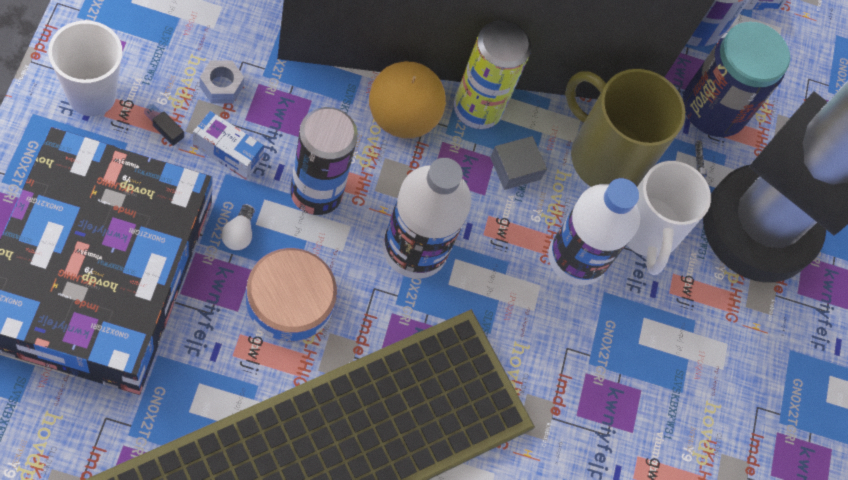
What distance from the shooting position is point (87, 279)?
45.67 inches

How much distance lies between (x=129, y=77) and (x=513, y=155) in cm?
39.9

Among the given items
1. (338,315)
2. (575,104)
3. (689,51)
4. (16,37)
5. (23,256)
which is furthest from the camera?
(16,37)

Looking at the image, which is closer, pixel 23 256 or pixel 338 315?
pixel 23 256

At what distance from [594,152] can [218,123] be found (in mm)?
376

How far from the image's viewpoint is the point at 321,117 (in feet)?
3.873

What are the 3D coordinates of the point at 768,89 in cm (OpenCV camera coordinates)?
(34.9, -15.3, 131.1)

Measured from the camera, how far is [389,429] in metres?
1.197

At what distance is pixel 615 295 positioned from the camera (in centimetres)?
130.7

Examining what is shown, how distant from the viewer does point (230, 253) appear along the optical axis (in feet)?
4.125

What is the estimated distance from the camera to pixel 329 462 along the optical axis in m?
1.175

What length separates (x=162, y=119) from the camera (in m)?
1.286

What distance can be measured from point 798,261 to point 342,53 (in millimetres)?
513

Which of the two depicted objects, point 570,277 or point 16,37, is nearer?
point 570,277

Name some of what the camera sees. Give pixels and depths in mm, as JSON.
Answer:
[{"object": "jar", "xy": [736, 79], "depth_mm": 1303}, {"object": "box", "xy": [228, 145], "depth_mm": 1266}]

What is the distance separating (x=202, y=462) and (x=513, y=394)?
298 millimetres

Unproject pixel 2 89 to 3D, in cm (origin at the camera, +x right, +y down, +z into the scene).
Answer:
(-74.1, -26.5, 227.3)

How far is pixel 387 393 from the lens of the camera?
1.210 meters
